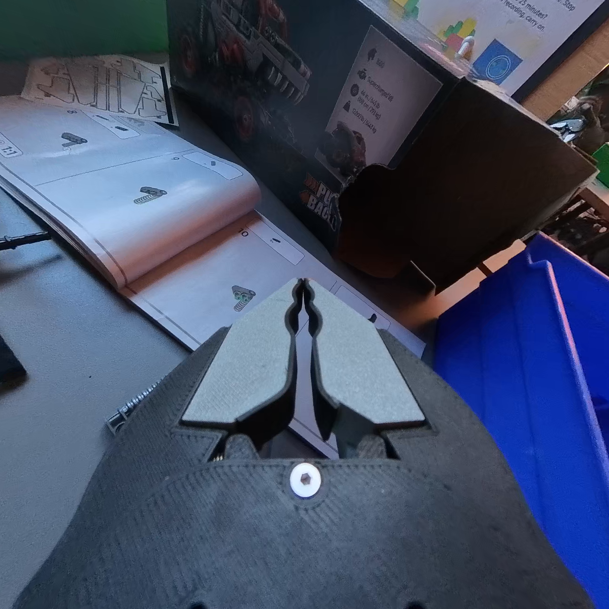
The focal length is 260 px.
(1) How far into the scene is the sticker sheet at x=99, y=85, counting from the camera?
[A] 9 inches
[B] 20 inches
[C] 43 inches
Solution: [A] 9 inches
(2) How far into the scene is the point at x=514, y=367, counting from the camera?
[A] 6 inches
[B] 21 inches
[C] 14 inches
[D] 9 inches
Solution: [A] 6 inches
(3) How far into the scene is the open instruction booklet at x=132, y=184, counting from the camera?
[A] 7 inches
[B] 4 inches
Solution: [A] 7 inches
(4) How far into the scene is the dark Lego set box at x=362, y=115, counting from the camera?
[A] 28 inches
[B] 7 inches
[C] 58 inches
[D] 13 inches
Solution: [B] 7 inches
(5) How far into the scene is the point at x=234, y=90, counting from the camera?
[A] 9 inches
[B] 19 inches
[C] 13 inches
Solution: [A] 9 inches
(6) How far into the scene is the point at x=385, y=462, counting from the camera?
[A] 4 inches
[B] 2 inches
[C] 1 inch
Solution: [B] 2 inches
